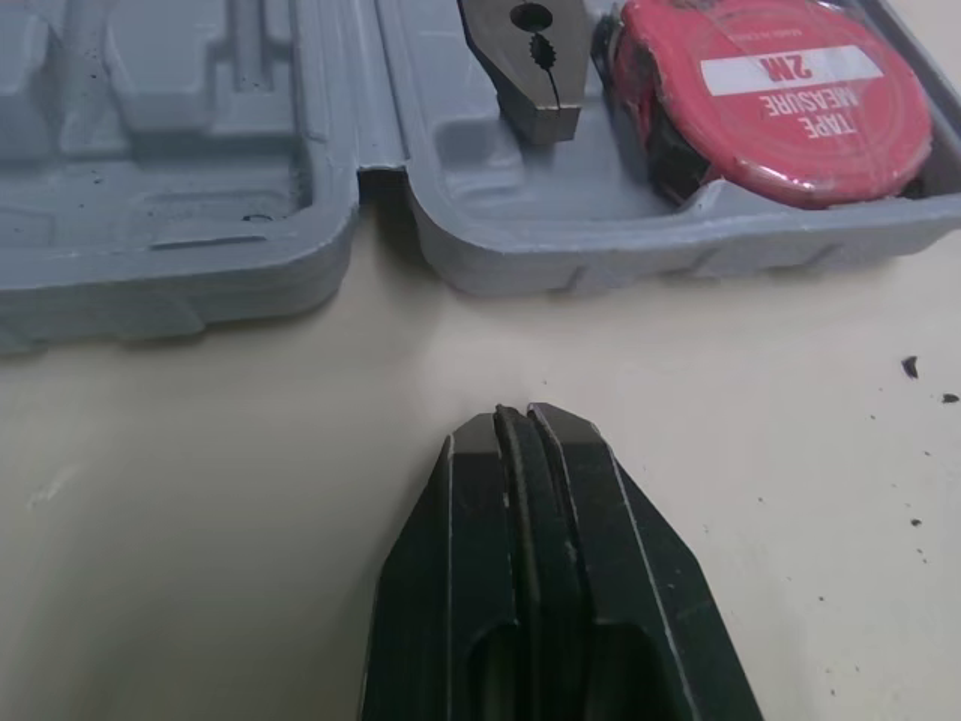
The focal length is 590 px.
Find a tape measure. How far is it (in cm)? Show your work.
Position in the image: (781, 93)
Endpoints: (625, 104), (927, 104)
Span in the image = 927 - 625 = 302 px
Real span ~ 6.1 cm
Distance from the camera = focal length * real span / span in the image = 590 * 6.1 / 302 = 11.9 cm
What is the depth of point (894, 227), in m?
0.111
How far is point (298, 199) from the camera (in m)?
0.103
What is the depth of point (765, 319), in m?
0.118
